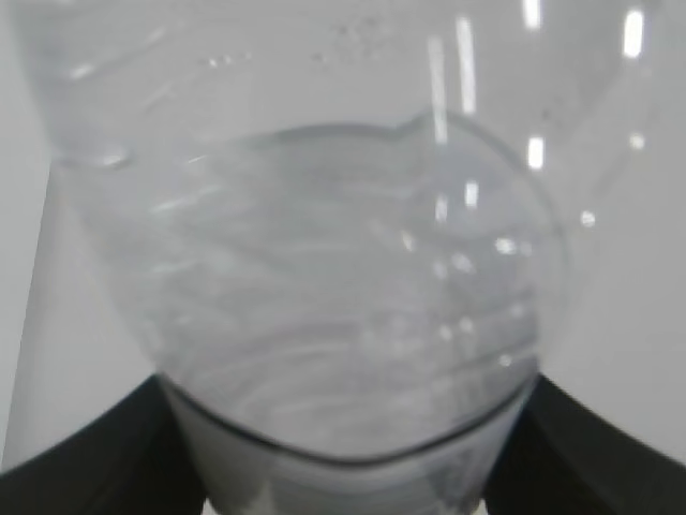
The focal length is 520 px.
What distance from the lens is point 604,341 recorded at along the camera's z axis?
30.4cm

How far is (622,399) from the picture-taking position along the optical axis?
297 millimetres

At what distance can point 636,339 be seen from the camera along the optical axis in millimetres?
302

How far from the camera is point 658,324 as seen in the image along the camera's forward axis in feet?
0.977

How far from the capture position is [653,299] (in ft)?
0.995

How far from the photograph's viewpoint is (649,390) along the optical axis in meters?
0.291

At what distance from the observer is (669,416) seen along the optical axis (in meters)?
0.284

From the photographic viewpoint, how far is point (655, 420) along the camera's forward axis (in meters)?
0.290

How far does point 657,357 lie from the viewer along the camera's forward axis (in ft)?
0.961
